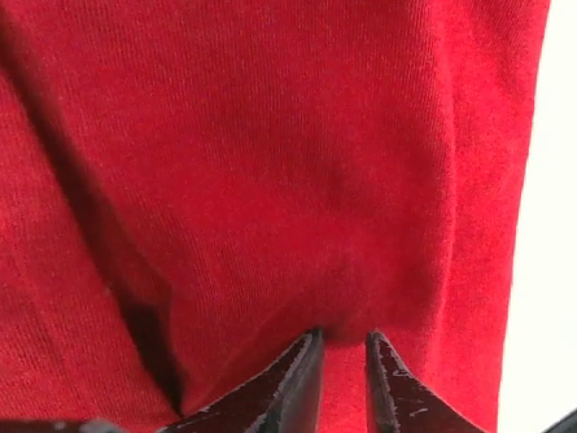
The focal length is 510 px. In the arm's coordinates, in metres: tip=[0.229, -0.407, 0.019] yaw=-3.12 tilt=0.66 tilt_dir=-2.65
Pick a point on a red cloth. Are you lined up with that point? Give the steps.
Red cloth: at (257, 154)
Going straight down, the gripper lands at: (332, 332)
Error right in the image ≈ -0.015 m
Error up in the image ≈ 0.055 m
Image right, in the arm's axes = (cos(yaw), sin(yaw)) = (cos(-3.12), sin(-3.12)) = (-1.000, -0.022)
Image up, in the arm's axes = (-sin(yaw), cos(yaw)) = (0.022, -1.000)
Move = error right · image right + error up · image up = -0.015 · (-1.000, -0.022) + 0.055 · (0.022, -1.000) = (0.016, -0.055) m
Target = tip + move = (0.229, -0.407) + (0.016, -0.055) = (0.245, -0.462) m
Length of the move = √(0.016² + (-0.055)²) = 0.057 m
Lined up (within 0.02 m)? 0.057 ≥ 0.02, so no
